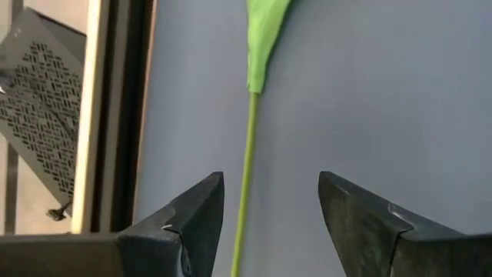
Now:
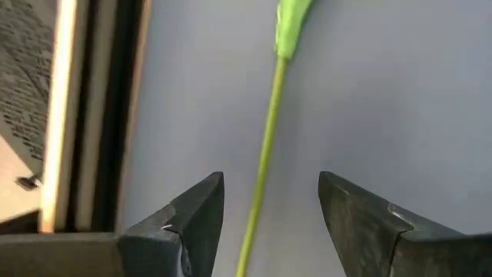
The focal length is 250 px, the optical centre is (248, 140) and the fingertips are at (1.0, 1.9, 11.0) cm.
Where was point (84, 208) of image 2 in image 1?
[105, 220]
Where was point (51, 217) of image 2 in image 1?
[79, 224]
